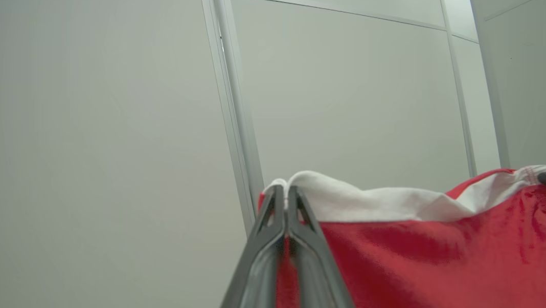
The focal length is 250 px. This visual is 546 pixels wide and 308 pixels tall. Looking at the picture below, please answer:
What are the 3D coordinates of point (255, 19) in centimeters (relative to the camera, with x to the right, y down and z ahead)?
(-4.5, -35.6, 69.7)

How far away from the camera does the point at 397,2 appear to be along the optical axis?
3.244 ft

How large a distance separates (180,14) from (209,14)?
0.068 m

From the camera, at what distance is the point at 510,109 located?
2.695 ft

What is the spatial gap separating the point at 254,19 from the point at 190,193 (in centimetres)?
48.3

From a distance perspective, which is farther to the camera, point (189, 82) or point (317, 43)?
point (317, 43)

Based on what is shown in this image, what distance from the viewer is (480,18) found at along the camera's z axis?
100.5 cm

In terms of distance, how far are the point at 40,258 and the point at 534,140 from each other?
1.373 m

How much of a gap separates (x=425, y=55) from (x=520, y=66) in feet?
1.167

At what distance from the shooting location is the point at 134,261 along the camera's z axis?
0.490 metres

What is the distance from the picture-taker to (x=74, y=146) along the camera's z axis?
1.584ft

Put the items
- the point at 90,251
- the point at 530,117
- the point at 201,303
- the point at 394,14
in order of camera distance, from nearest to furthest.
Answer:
1. the point at 90,251
2. the point at 201,303
3. the point at 530,117
4. the point at 394,14

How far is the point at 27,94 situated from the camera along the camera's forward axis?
0.464m

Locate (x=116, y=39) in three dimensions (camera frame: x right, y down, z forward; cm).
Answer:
(-31.9, -23.4, 54.6)

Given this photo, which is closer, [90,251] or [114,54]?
[90,251]

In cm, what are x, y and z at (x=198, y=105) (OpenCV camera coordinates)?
(-17.0, -11.0, 60.1)

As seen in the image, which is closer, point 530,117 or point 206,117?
point 206,117

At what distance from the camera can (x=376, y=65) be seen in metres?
0.881

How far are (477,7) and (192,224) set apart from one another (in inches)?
54.52

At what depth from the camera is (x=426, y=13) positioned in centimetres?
107.6

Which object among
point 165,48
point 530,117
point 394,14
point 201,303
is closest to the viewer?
point 201,303

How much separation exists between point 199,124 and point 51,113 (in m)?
0.263

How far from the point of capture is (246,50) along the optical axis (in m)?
0.672
